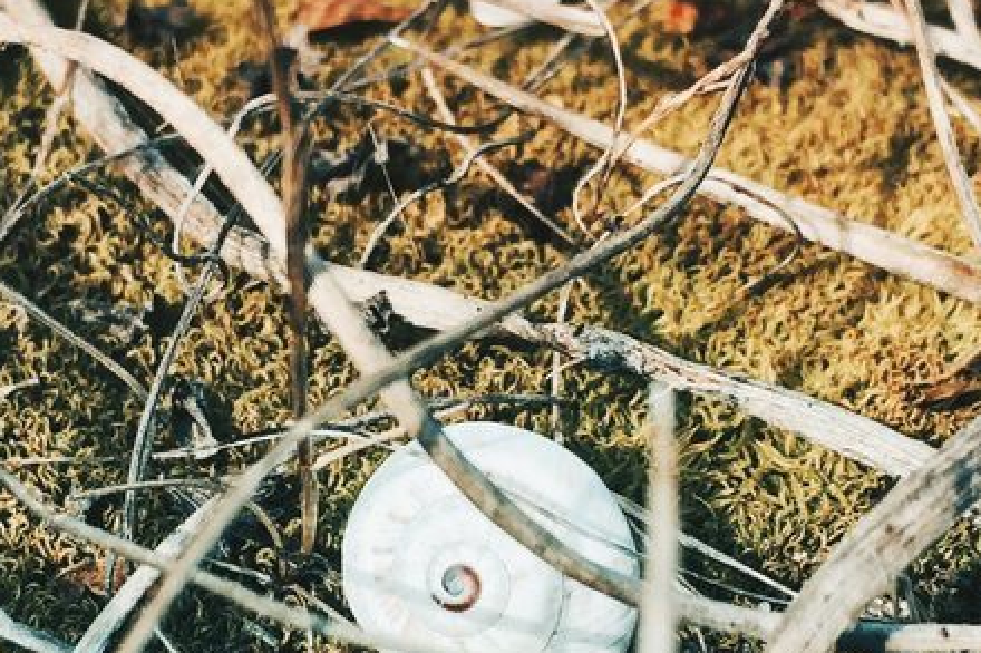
(1) Give me the range from the camera to the white snail shell seen at (487,571).
Solution: ~11 centimeters
